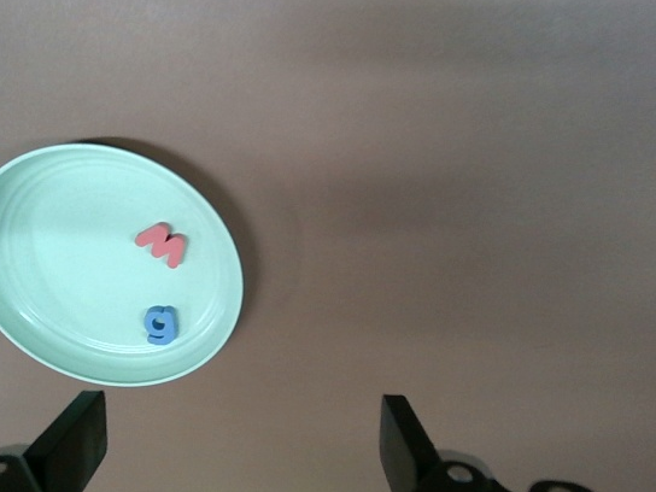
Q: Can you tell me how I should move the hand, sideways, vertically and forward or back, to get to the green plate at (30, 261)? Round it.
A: Move 17 centimetres to the left, 3 centimetres up and 19 centimetres forward.
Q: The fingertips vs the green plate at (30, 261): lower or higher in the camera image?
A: The fingertips are lower in the camera image.
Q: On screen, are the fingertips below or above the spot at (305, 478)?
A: The fingertips appear above the spot at (305, 478) in the picture.
